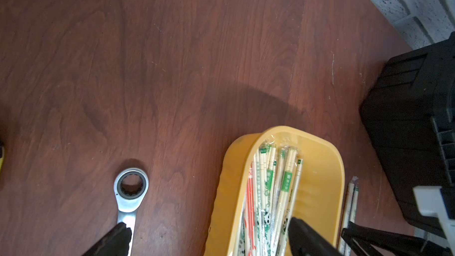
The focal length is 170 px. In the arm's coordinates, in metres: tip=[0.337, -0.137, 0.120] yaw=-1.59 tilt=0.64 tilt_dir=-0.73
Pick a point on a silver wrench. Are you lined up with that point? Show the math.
Silver wrench: pixel (128, 200)
Where the gripper would land if lowered straight down: (173, 176)
Error right in the picture ≈ -0.046 m
Error up in the picture ≈ -0.014 m
Picture right, in the arm's axes = (cos(yaw), sin(yaw)) = (cos(-1.59), sin(-1.59)) = (-0.019, -1.000)
Picture up, in the arm's axes = (-sin(yaw), cos(yaw)) = (1.000, -0.019)
Move = error right · picture right + error up · picture up = -0.046 · (-0.019, -1.000) + (-0.014) · (1.000, -0.019) = (-0.013, 0.046) m
Goal = tip + move = (0.337, -0.137) + (-0.013, 0.046) = (0.324, -0.091) m
Distance to move = √((-0.013)² + 0.046²) = 0.048 m
Lined up (within 0.02 m)? 0.048 ≥ 0.02, so no
